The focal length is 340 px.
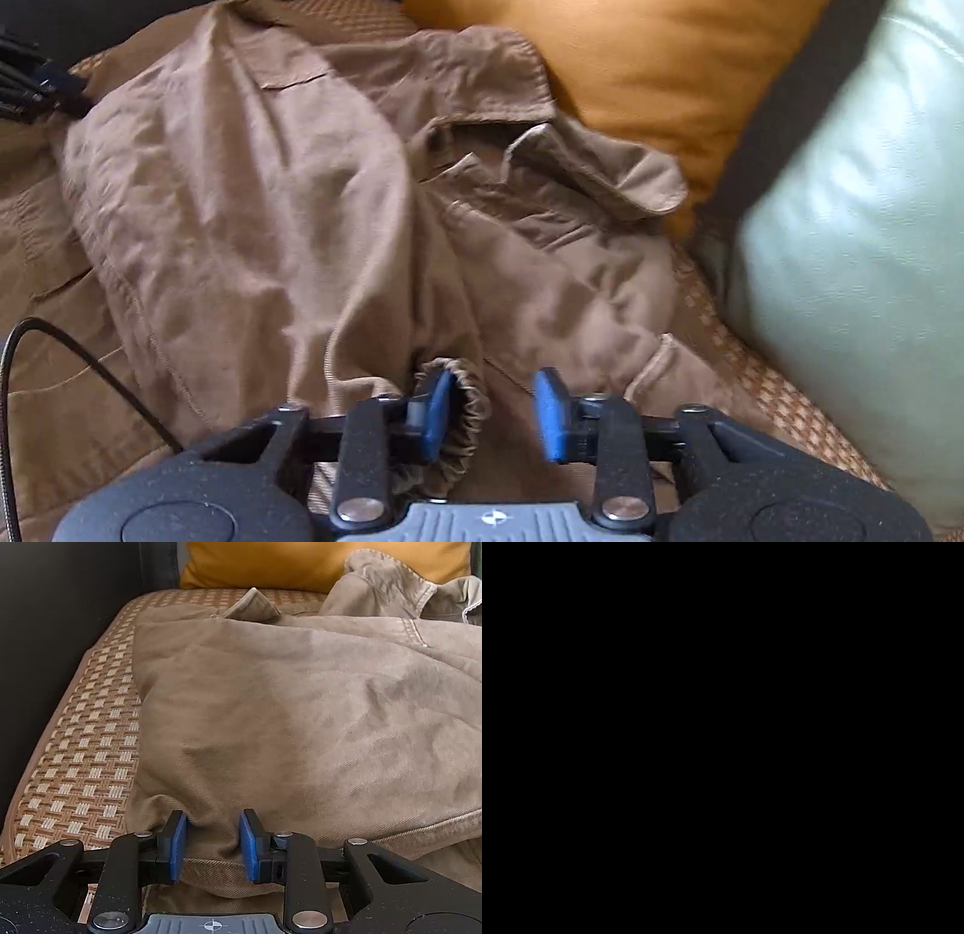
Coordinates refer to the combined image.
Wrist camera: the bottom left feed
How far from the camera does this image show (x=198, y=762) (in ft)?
0.50

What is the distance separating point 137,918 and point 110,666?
0.26 m

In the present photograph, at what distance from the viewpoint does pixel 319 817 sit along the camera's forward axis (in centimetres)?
13.6

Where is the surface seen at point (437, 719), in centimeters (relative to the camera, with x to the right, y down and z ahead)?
(10.9, -1.0, 16.4)

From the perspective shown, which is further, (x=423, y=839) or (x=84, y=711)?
(x=84, y=711)

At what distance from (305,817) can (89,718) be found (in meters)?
0.17

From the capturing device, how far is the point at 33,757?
0.21 meters

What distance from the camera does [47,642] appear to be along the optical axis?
25.7cm

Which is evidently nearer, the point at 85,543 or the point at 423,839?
the point at 423,839

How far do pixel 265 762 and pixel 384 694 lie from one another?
8.1 cm

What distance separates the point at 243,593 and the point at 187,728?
0.28 meters

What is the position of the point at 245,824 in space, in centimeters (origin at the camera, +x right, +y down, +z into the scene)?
(0.2, 3.2, 12.2)

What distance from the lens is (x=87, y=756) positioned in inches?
8.14

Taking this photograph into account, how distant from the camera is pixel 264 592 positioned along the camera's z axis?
1.293ft

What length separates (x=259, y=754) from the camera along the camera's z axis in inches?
6.16

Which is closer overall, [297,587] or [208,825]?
[208,825]

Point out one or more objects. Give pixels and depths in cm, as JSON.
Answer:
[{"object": "crumpled brown jacket", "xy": [332, 714], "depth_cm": 17.2}]

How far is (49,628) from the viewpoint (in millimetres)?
259
